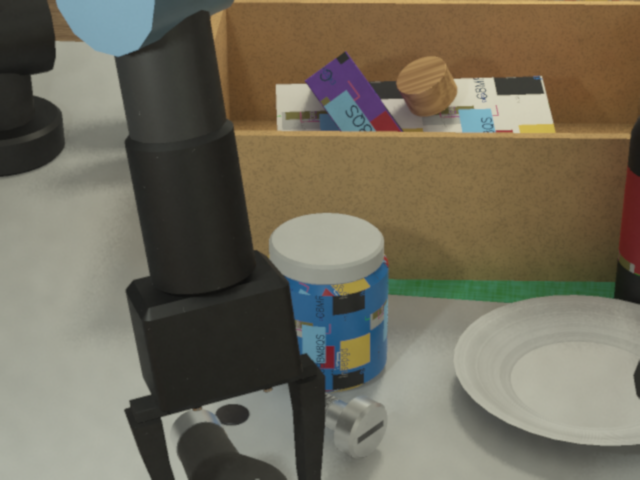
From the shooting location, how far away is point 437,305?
1.079 m

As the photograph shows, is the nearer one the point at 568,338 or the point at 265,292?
the point at 265,292

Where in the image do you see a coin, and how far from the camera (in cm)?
(232, 414), 95.5 cm

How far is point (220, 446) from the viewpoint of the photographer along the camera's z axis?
770mm

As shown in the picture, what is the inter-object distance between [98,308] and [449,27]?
0.445 metres

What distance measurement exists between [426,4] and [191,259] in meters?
0.727

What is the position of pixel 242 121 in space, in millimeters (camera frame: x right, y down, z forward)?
(-73, -112, 1370)

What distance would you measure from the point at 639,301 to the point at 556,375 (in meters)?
0.100

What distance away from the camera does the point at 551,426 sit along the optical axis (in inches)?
36.40

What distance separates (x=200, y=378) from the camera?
0.655 m

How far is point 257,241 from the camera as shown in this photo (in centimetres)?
110.1

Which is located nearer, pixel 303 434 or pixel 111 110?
pixel 303 434

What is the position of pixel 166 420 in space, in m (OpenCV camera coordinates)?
(-0.101, 0.119, 0.953)

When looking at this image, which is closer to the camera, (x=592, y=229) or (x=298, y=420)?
(x=298, y=420)

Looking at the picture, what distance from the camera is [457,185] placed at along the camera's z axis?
1072 millimetres

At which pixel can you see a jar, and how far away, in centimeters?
(336, 293), 93.8 centimeters

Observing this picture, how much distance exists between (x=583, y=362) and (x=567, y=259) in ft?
0.389

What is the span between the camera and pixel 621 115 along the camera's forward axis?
1.354 meters

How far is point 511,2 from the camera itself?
1.310 metres
